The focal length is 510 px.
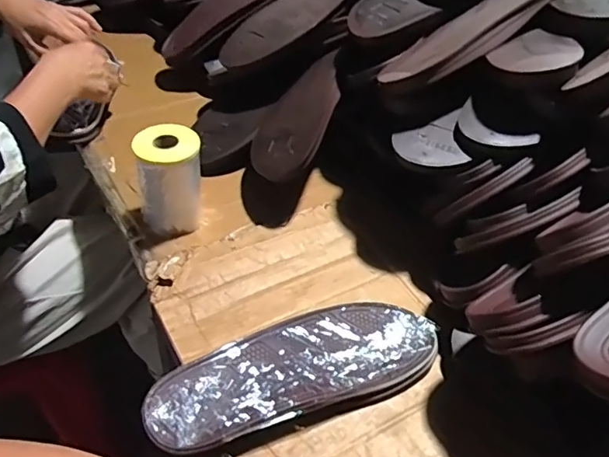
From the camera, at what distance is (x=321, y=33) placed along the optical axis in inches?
26.51

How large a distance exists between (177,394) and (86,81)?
42.7cm

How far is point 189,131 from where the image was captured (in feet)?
1.80

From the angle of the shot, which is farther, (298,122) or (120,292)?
(120,292)

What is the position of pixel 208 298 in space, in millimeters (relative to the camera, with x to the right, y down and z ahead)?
(-101, 73, 533)

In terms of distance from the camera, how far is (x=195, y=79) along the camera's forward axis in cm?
80.1

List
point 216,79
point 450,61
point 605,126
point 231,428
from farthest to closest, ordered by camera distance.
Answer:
point 216,79 → point 450,61 → point 605,126 → point 231,428

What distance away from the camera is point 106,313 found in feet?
2.56

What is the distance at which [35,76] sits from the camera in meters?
0.59

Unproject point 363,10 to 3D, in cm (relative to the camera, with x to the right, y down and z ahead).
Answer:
(7.0, -26.0, 62.9)

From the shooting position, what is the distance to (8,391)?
79.6 cm

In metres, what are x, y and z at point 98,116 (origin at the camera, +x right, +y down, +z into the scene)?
(-0.296, -0.160, 0.734)

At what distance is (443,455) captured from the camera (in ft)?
1.43

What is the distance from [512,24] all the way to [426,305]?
0.991ft

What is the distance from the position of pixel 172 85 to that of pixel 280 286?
41.6 centimetres

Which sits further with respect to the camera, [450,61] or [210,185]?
[210,185]

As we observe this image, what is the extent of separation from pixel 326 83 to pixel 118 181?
0.28 m

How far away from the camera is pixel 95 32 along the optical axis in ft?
2.63

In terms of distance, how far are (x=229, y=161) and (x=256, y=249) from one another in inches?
6.12

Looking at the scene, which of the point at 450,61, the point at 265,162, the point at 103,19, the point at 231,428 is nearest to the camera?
the point at 231,428

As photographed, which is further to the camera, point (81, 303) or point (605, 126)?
point (81, 303)

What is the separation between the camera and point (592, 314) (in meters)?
0.36

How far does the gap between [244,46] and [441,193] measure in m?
0.34
